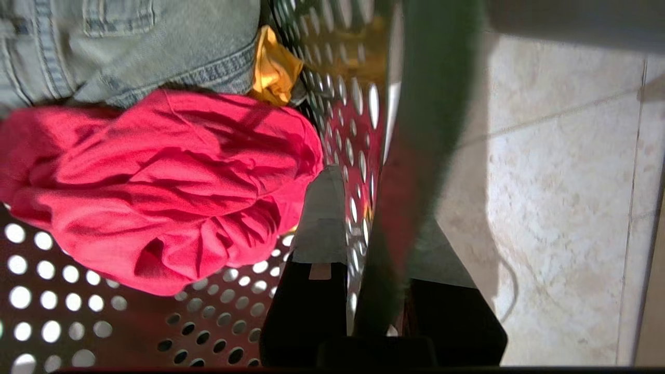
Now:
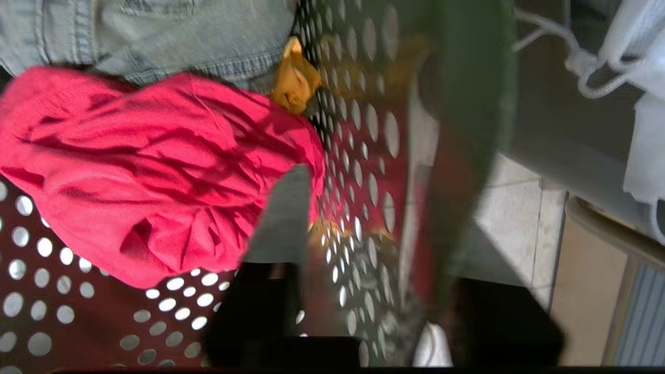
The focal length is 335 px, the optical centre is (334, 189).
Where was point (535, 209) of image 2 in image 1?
[633, 127]
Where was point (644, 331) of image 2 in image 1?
out of view
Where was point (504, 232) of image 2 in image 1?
[595, 158]
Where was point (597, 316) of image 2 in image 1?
out of view
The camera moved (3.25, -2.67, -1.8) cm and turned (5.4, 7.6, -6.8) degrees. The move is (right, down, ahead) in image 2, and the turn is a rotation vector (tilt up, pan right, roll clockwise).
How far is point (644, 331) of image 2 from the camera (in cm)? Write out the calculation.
Same point in image 1: out of view, so can't triangulate
Depth ≈ 41.4 cm
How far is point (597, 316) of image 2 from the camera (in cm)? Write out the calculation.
Same point in image 1: out of view, so can't triangulate
Depth ≈ 47.8 cm
